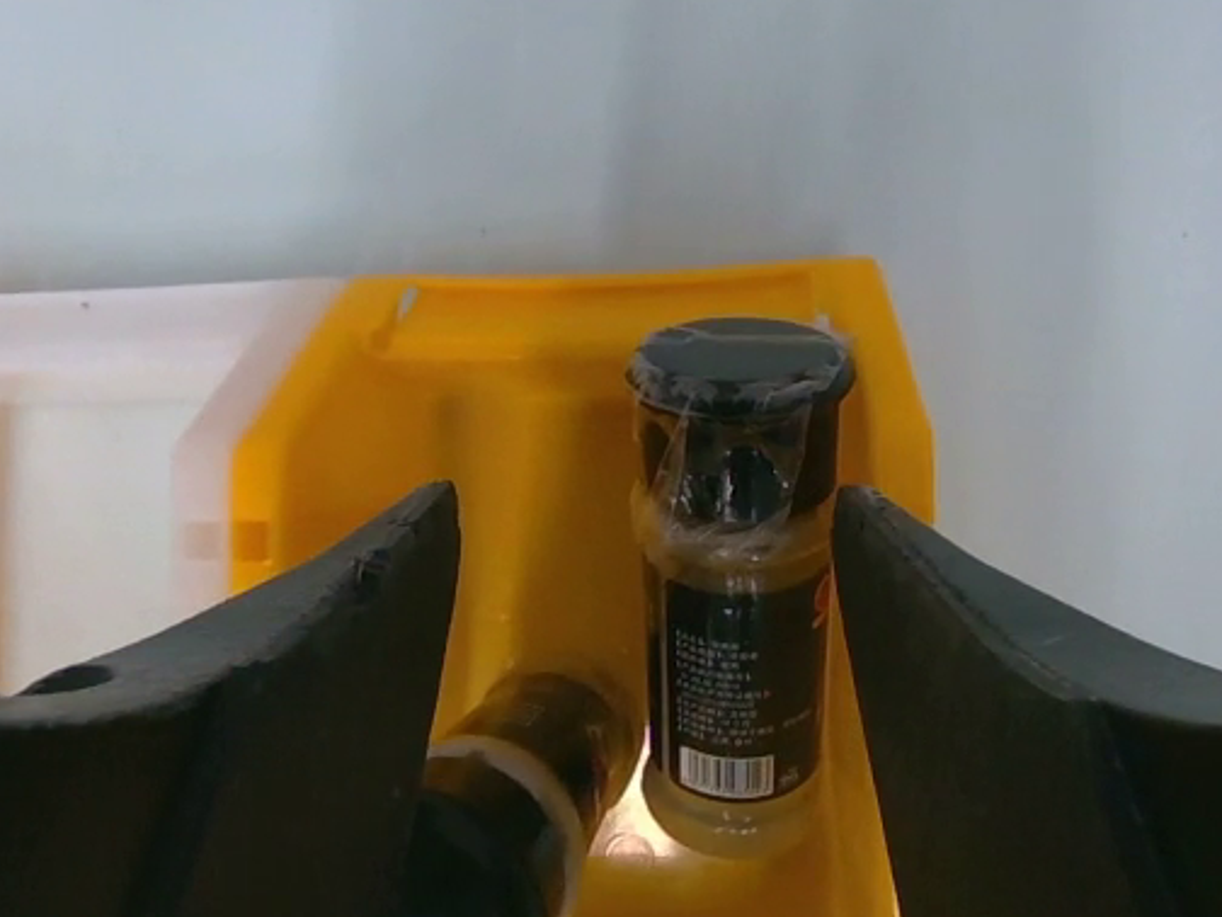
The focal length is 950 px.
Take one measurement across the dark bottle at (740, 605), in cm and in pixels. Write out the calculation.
True size ≈ 10.3 cm
Edge pixels: (740, 319), (740, 855)
Size in the image = 855 − 319 = 536 px
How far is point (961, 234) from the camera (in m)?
0.233
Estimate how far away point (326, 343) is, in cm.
19.3
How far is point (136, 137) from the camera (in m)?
0.260
